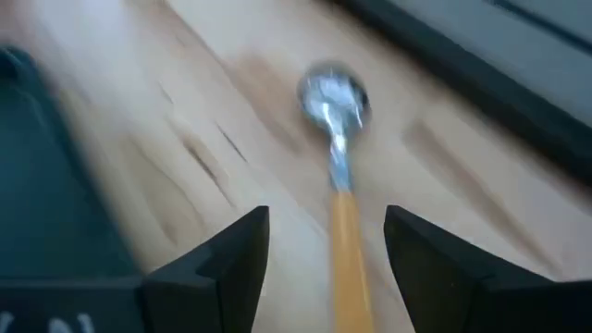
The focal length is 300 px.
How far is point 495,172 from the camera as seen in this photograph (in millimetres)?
173

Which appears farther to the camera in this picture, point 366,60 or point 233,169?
point 366,60

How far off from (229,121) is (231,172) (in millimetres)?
39

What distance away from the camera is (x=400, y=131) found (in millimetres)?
191

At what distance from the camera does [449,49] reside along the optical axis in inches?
7.88

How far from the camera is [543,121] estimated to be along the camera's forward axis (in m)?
0.171

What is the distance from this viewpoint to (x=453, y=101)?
19.9cm

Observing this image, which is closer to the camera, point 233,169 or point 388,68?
point 233,169

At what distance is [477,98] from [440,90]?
2.4 centimetres

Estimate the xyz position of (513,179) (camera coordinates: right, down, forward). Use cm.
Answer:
(12.3, 0.5, 17.0)

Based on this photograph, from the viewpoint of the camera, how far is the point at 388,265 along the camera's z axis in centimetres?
15.4

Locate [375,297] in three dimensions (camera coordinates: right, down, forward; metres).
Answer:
(0.037, 0.063, 0.147)

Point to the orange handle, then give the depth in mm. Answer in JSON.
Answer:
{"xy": [347, 250], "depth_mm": 152}

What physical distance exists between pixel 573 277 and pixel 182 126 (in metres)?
0.236

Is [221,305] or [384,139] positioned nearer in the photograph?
[221,305]

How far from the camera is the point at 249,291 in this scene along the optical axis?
0.080 m

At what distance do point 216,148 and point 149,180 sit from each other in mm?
46

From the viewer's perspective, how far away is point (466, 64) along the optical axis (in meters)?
0.192
